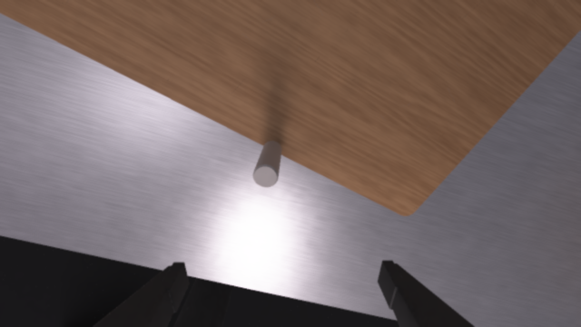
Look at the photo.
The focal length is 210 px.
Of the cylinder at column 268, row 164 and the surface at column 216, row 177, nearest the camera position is the cylinder at column 268, row 164.
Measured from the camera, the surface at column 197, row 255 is 12.3 in away.
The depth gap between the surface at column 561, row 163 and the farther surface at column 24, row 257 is 38.4 in.
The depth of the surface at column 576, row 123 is 9.3 in.
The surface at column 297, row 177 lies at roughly 10.4 in from the camera.
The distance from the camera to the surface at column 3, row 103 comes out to 9.1 in.
